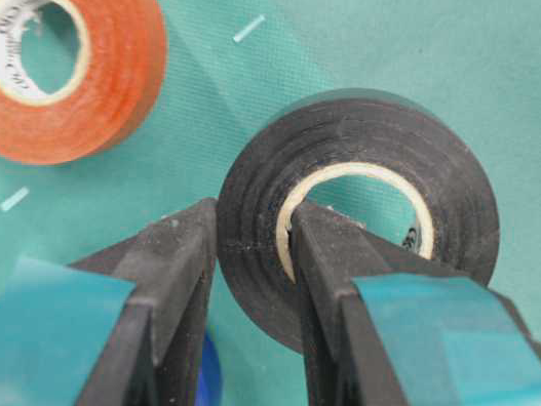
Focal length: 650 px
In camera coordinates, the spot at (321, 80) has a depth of 21 cm.
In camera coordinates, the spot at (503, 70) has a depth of 21 cm.
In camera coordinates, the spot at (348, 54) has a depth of 21 cm.
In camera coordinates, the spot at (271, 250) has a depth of 16 cm.
